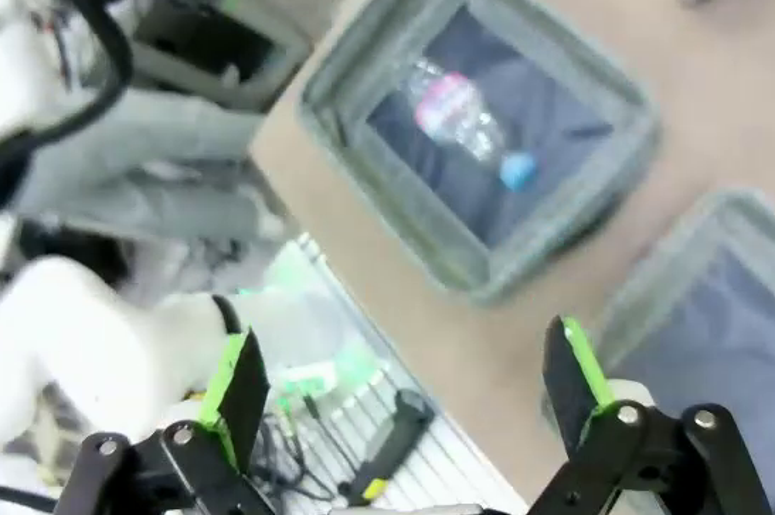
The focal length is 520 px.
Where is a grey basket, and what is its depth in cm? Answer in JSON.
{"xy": [422, 0], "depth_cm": 51.6}
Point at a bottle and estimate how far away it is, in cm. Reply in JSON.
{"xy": [451, 111], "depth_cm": 44.5}
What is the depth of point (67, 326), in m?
0.407
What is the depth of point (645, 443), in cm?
8.6
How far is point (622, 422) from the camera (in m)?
0.090
